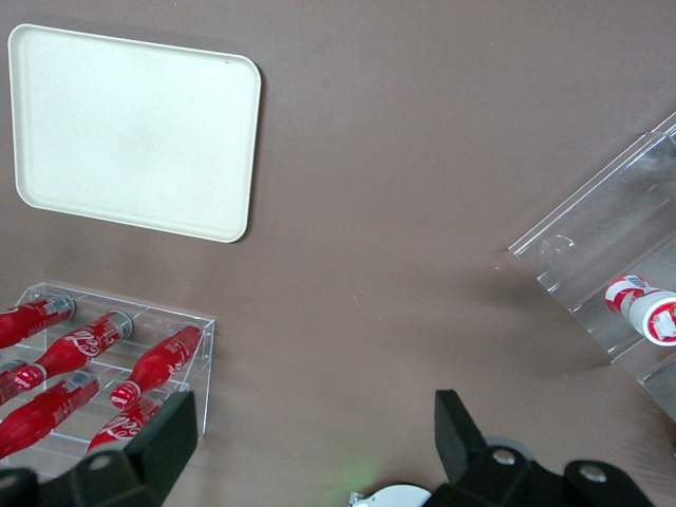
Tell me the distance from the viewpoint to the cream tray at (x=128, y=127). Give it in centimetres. ~59.8 cm
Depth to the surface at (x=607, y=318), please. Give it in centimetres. ~59.5 cm
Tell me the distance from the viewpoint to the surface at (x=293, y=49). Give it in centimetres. ~55.3 cm
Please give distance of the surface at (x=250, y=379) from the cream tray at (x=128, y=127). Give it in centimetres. ~42.0 cm
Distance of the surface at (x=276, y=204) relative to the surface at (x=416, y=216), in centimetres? ~20.1 cm
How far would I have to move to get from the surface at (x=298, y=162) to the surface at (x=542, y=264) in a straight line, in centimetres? ~37.0 cm
